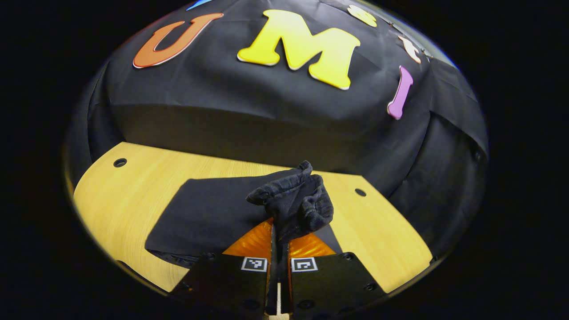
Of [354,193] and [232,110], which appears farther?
[354,193]

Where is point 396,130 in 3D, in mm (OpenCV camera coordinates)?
(553, -180, 518)

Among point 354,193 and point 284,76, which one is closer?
point 284,76

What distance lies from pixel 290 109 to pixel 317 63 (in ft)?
0.575

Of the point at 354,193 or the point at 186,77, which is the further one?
the point at 354,193

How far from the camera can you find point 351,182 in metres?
0.543

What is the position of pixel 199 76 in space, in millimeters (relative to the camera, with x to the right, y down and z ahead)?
(-202, -235, 234)

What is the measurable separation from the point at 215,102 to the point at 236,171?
0.226 meters

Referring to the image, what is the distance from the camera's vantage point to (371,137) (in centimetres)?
50.0

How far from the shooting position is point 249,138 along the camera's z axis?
0.383 m

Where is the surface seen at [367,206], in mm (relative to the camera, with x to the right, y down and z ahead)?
(297, 174, 419)

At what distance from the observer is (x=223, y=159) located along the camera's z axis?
423 mm

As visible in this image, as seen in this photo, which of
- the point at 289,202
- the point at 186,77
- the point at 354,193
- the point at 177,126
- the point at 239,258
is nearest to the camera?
the point at 239,258

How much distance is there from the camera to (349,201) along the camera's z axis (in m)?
0.417

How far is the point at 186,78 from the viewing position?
0.222m

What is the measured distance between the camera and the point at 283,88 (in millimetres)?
314

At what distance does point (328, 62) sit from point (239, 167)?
44.7 centimetres

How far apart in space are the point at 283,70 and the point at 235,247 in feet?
1.289

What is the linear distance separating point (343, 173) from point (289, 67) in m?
0.510

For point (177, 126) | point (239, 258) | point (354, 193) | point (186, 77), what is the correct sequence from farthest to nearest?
point (354, 193)
point (177, 126)
point (186, 77)
point (239, 258)

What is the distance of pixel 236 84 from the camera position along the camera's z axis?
281 mm

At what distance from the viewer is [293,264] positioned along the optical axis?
0.206 ft

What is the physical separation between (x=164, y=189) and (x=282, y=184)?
0.291 meters
